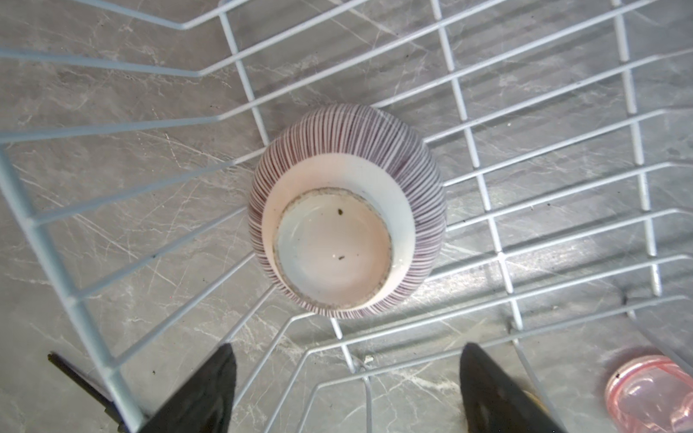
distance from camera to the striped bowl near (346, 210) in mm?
Looks like 116 mm.

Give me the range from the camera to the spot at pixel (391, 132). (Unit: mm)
134 mm or so.

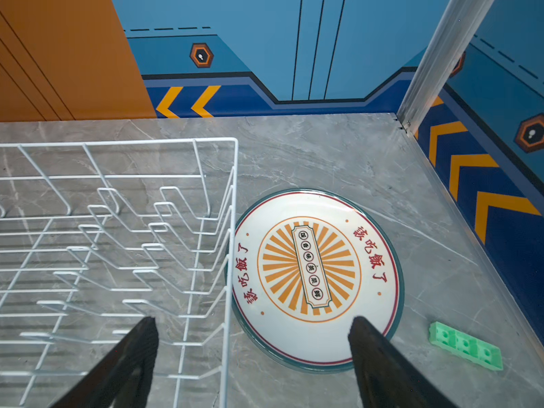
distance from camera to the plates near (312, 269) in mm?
Looks like 287 mm.

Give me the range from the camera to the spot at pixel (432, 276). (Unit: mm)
318 mm or so.

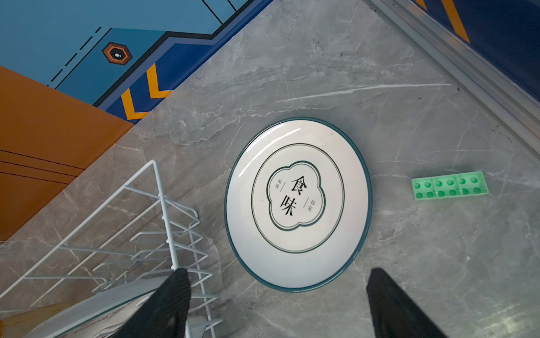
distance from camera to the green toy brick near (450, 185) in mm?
Looks like 221 mm.

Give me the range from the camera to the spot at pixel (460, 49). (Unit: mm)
287 mm or so.

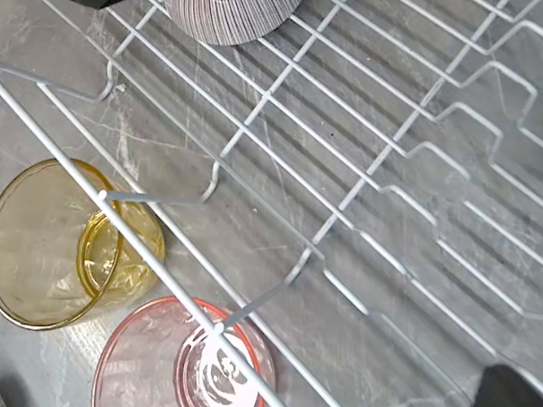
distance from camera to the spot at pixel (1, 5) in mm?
Looks like 435 mm.

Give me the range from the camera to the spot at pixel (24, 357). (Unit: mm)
386 mm or so.

